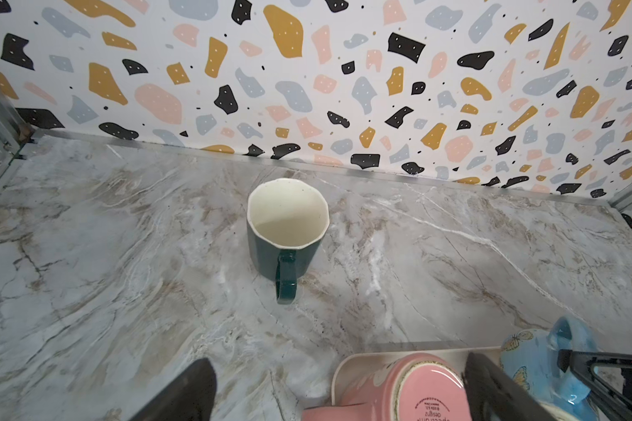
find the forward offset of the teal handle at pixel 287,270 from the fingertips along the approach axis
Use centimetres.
about 15.5 centimetres

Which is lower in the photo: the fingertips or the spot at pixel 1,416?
the spot at pixel 1,416

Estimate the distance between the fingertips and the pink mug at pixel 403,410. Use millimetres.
about 145 millimetres

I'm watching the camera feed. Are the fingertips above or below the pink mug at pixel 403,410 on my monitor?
above

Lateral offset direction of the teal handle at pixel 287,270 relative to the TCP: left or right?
left

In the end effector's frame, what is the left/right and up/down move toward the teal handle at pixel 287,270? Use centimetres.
4.9 centimetres left, then 7.6 centimetres down

